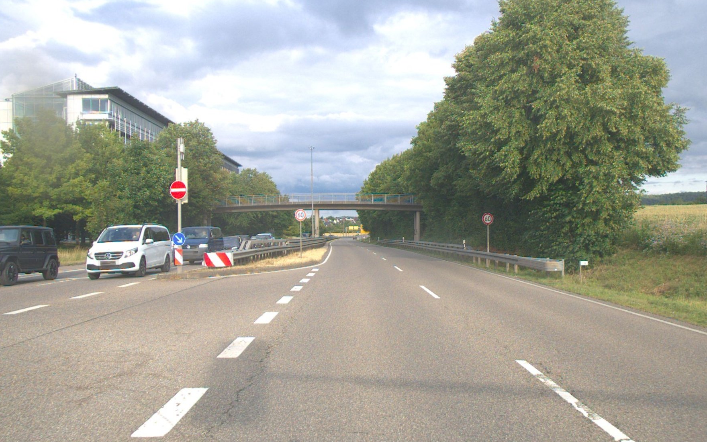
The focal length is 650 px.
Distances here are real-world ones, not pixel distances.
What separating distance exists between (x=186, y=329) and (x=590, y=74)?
23285mm

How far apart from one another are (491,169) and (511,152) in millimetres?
3037

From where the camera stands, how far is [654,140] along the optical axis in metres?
26.1

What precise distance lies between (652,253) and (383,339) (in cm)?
1726

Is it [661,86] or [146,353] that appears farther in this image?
[661,86]

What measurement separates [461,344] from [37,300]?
36.3 ft

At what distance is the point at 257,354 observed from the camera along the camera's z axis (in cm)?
825

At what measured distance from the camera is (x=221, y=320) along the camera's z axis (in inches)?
441

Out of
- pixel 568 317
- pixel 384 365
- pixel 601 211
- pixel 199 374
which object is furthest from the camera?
pixel 601 211

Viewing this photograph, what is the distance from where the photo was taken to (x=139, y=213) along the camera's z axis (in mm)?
64010

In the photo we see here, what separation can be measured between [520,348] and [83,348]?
19.1 ft

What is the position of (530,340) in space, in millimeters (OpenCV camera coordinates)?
(2553, 1648, 9285)

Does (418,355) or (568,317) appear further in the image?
(568,317)

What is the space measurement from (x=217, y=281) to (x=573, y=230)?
623 inches

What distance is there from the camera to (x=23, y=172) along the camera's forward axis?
2194 inches

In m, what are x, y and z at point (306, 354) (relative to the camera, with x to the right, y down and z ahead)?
(-0.59, 1.60, 8.15)

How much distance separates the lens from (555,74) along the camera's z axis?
2654 centimetres

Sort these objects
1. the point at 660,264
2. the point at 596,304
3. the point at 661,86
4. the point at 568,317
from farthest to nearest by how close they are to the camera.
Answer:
1. the point at 661,86
2. the point at 660,264
3. the point at 596,304
4. the point at 568,317

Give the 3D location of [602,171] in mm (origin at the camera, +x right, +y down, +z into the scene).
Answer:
(9775, -1840, 25204)

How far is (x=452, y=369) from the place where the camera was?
24.0 feet

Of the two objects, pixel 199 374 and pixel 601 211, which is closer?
pixel 199 374

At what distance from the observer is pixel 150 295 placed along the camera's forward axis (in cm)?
1563

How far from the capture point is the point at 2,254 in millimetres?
21895
